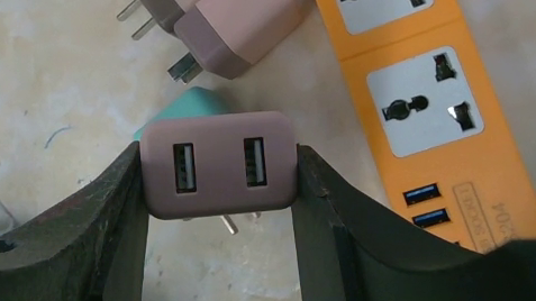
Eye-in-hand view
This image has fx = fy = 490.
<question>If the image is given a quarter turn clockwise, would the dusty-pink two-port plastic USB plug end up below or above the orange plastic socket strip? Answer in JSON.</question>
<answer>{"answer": "above"}</answer>
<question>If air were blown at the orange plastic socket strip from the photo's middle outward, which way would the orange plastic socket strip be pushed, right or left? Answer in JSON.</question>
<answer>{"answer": "right"}</answer>
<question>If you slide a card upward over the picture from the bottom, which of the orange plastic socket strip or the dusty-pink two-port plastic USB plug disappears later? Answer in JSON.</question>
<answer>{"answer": "the orange plastic socket strip"}</answer>
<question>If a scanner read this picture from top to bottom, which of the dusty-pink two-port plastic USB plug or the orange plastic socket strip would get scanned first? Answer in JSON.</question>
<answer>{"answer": "the orange plastic socket strip"}</answer>
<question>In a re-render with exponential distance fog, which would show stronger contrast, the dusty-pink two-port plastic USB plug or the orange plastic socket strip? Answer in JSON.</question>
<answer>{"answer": "the dusty-pink two-port plastic USB plug"}</answer>
